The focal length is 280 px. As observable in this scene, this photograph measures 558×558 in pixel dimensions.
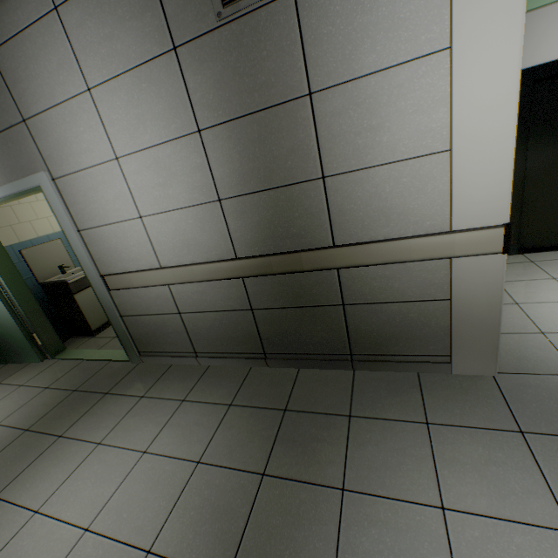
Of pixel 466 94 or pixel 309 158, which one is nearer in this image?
pixel 466 94

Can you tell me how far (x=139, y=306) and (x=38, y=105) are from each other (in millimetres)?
1901

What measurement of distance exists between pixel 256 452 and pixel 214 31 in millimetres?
2729

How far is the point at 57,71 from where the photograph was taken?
211 cm

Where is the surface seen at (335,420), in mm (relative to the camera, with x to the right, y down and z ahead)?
(407, 1025, 2018)

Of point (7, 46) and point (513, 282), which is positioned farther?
point (513, 282)

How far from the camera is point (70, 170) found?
247cm

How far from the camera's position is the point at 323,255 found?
80.5 inches

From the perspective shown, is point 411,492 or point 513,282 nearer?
point 411,492

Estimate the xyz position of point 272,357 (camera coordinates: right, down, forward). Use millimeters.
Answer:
(-63, 760, 2688)

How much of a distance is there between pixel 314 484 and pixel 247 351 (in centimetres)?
132

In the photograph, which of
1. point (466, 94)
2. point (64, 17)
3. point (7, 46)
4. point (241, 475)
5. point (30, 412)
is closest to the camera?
point (466, 94)

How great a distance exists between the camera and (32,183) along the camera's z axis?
2629mm

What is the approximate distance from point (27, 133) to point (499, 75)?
11.4 feet

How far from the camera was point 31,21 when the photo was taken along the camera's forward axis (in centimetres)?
201

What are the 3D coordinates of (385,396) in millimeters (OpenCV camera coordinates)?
(809, 888, 2113)

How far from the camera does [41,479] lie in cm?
212

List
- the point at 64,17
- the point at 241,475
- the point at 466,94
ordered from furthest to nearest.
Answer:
the point at 64,17 → the point at 241,475 → the point at 466,94

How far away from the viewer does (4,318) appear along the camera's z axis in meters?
3.65

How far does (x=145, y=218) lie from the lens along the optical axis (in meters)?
2.45

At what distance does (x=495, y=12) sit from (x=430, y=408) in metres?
2.24

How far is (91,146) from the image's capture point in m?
2.30

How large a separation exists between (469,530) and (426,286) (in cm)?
131
